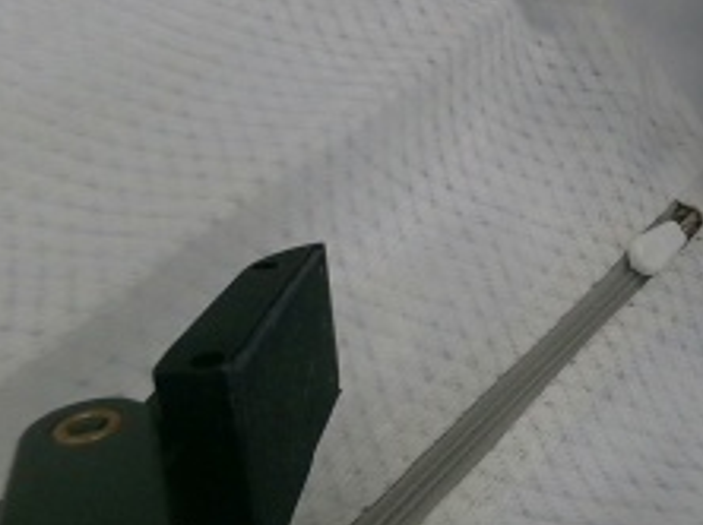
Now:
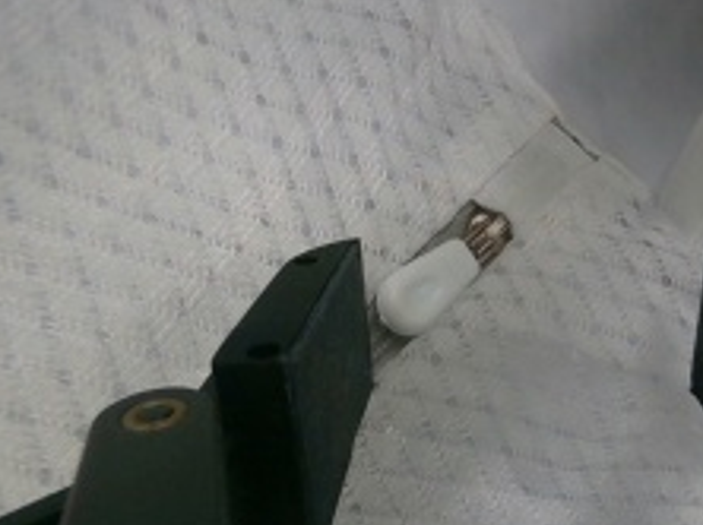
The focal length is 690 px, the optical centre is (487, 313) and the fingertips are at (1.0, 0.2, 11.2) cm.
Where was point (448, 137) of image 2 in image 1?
[660, 162]
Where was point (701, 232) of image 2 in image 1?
out of view
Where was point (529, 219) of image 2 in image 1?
out of view
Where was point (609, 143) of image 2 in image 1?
out of view
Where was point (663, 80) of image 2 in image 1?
out of view
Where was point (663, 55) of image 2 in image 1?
out of view
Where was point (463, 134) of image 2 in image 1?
[669, 160]
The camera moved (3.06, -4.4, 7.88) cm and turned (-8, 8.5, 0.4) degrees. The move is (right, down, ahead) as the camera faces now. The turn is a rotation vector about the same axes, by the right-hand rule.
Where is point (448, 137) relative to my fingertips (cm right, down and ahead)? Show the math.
Same point in image 1: (660, 162)
Lens distortion: small
With the camera's turn undone = (660, 162) rotated by (8, -8.5, -0.4) degrees = (558, 62)
Disparity in x = 558 - 448 = 110 px
Pixels from centre = 558 - 487 = 71 px
Depth = (focal length * move right - pixels from centre * move ahead) / disparity = (690 * 3.06 - 71 * 7.88) / 110 = (2111.4 - 559.48) / 110 = 1551.92 / 110 = 14.1 cm
Right of the camera = (x - centre x) * depth / focal length = (448 - 487) * 14.1 / 690 = -0.8 cm
Down from the camera = (y - centre y) * depth / focal length = (137 - 313) * 14.1 / 690 = -3.6 cm
From the fingertips = (right, down, depth) - fingertips = (-0.8, -3.6, 14.1) - (1.0, 0.2, 11.2) = (-1.8, -3.8, 2.9) cm
If I closed now, would that point be between the fingertips? no
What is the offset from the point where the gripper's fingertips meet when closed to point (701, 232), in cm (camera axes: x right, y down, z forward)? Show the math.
Same point in image 1: out of view, so can't triangulate
Depth: about 15.8 cm
Right of the camera = (x - centre x) * depth / focal length = (701 - 487) * 15.8 / 690 = 4.9 cm
Down from the camera = (y - centre y) * depth / focal length = (232 - 313) * 15.8 / 690 = -1.9 cm
From the fingertips = (right, down, depth) - fingertips = (4.9, -1.9, 15.8) - (1.0, 0.2, 11.2) = (3.9, -2.1, 4.6) cm
If I closed now, would that point be between the fingertips? no
